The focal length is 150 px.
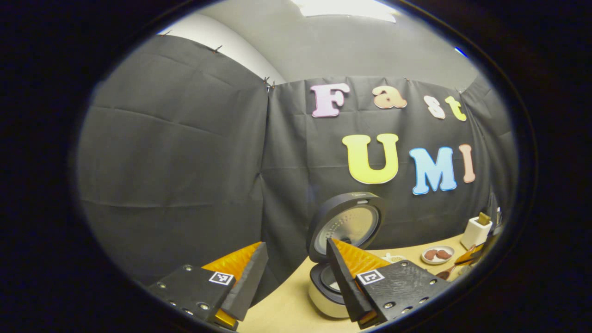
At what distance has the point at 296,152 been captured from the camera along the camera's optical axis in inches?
37.77

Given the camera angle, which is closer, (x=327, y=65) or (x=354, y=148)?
(x=354, y=148)

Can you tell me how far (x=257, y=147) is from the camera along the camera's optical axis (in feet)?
3.298

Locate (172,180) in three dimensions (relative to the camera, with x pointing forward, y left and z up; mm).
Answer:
(462, 523, -64)

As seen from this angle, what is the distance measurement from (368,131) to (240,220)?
3.266 feet

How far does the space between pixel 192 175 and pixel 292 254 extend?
84.3 centimetres

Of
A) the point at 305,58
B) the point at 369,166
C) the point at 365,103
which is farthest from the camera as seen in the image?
the point at 305,58

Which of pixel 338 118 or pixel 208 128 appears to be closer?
pixel 208 128

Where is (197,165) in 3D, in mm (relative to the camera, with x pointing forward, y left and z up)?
(589, 470, 11)

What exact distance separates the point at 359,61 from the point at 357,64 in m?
0.079

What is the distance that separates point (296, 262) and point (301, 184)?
2.142ft

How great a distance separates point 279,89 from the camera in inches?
45.82

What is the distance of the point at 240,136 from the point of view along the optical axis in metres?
0.874

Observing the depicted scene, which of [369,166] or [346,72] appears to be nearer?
[369,166]

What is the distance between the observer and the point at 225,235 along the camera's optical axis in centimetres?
65.0

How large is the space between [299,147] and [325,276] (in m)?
0.832

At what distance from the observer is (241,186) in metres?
0.826

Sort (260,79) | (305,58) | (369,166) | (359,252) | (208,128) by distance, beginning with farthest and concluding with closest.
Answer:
(305,58)
(260,79)
(369,166)
(208,128)
(359,252)

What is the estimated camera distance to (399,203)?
685 millimetres

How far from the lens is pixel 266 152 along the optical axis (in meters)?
1.025

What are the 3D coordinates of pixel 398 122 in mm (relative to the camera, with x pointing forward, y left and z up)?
(773, -682, 338)

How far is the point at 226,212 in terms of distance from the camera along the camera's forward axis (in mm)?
697

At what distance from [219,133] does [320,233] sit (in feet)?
2.438
